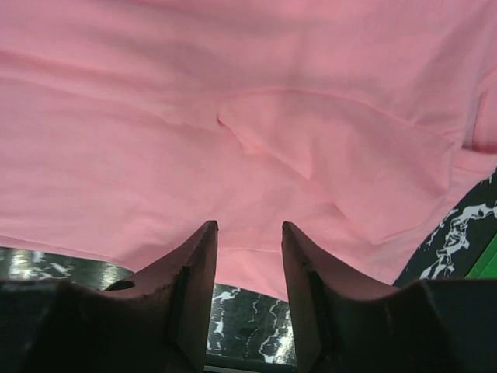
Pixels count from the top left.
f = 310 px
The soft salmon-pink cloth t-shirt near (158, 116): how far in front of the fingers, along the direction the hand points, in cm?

~9.2 cm.

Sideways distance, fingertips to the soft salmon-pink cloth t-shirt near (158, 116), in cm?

Left 6.2 cm.

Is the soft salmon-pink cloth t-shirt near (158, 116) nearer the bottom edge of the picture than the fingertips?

No.

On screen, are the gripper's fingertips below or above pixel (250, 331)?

Above.

